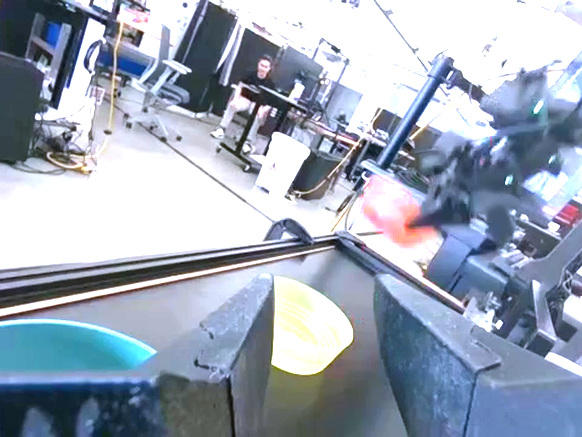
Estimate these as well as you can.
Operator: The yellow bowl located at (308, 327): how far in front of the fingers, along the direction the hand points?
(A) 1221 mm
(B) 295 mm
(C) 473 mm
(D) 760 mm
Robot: (B) 295 mm
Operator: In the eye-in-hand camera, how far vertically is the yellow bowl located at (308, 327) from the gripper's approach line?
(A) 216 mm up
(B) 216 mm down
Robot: (B) 216 mm down
